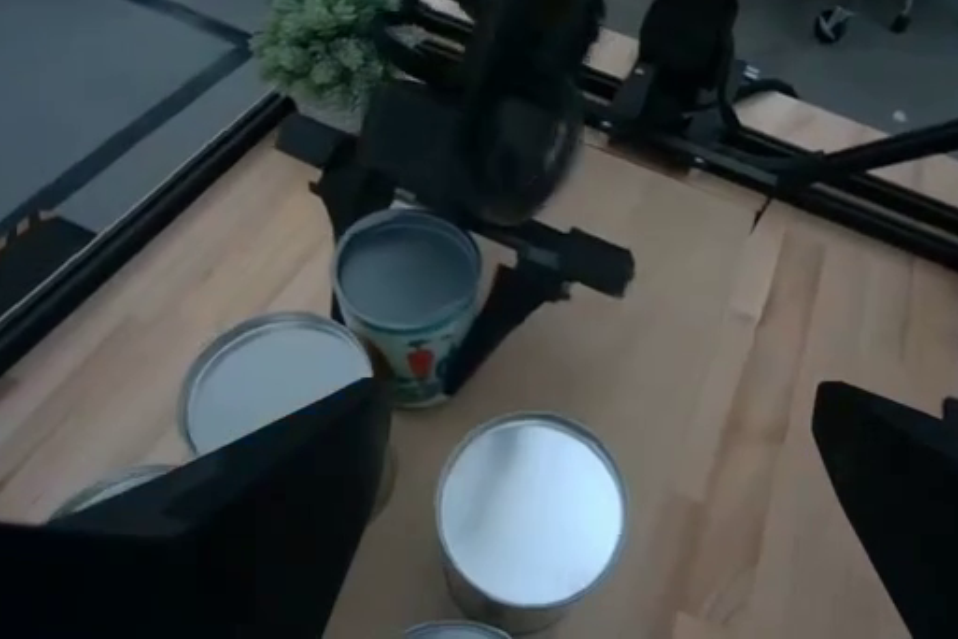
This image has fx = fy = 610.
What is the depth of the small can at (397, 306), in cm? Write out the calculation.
Physical size: about 5.9 cm
Edge pixels: (337, 298), (472, 316)
Size in the image = sqrt((472 - 337)^2 + (316 - 298)^2) = 136 px
Distance = focal length * physical size / size in the image = 610 * 5.9 / 136 = 26.5 cm
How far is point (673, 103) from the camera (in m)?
0.63
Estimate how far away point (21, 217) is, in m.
1.50
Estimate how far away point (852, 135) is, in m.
0.73
